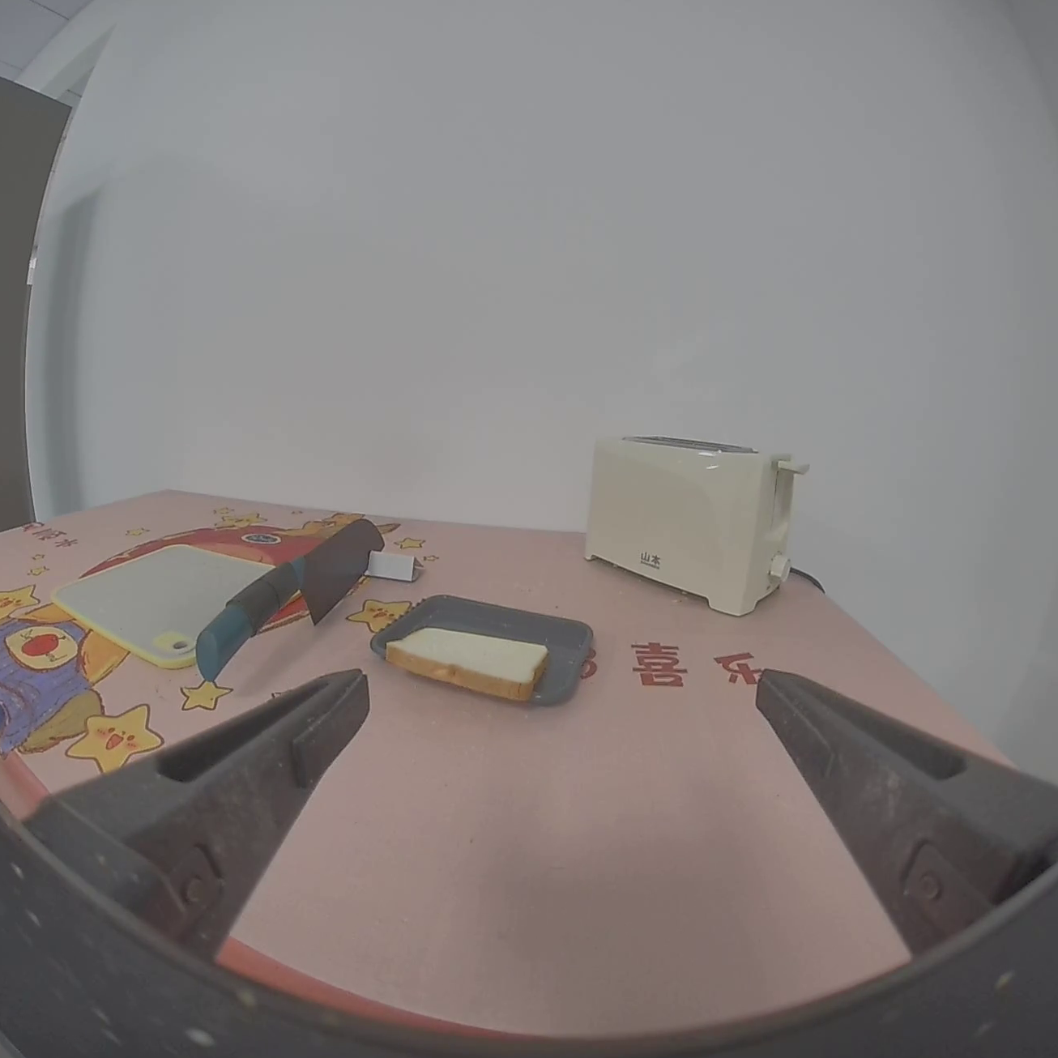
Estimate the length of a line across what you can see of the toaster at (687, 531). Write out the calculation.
True size ≈ 15.7 cm
Opposite edges: (678, 588), (704, 441)
Apparent size = √((704 - 678)² + (588 - 441)²) = 149 px
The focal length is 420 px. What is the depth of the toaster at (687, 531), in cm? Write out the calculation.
Distance = focal length × true size / apparent size = 420 × 15.7 / 149 = 44.3 cm
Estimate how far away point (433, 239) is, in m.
0.603
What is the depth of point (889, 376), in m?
0.584
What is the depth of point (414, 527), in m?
0.623
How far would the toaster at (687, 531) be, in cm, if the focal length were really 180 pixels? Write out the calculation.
Distance = focal length × true size / apparent size = 180 × 15.7 / 149 = 19.0 cm
